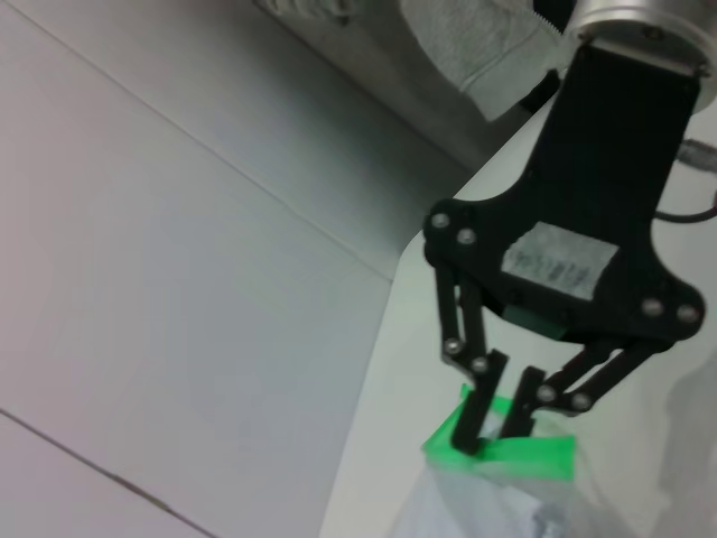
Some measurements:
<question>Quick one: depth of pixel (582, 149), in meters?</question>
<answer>0.235</answer>
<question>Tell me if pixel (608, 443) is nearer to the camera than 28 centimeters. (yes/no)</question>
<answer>no</answer>
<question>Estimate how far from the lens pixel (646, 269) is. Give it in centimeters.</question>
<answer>22.0</answer>
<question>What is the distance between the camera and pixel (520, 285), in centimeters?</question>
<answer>22.8</answer>
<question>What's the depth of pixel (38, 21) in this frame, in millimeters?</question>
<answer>719</answer>
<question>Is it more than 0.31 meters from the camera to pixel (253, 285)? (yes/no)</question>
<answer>yes</answer>
